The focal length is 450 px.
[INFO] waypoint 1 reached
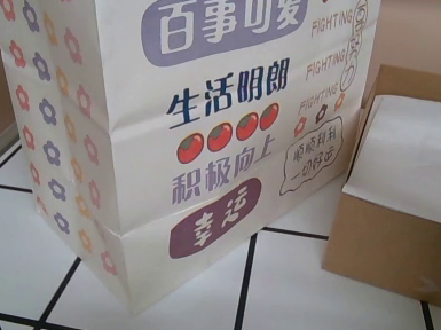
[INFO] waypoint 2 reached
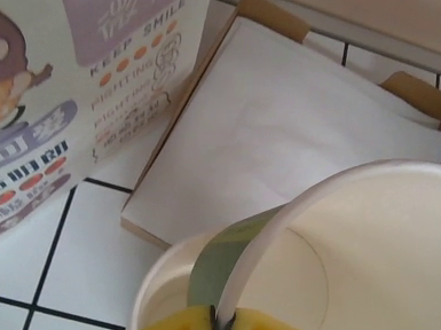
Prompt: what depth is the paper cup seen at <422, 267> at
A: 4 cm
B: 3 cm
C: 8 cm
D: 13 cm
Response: D

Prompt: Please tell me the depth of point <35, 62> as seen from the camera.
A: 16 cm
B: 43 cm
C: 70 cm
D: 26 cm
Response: A

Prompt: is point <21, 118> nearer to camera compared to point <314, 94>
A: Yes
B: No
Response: A

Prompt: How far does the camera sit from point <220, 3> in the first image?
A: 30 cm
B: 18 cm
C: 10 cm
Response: B

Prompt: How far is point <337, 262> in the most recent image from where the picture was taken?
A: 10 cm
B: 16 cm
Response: B

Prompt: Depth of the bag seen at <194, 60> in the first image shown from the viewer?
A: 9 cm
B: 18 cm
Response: B

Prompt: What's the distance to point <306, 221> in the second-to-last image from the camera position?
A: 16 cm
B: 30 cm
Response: B

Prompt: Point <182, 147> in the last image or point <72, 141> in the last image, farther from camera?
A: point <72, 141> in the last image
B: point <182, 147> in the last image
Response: B

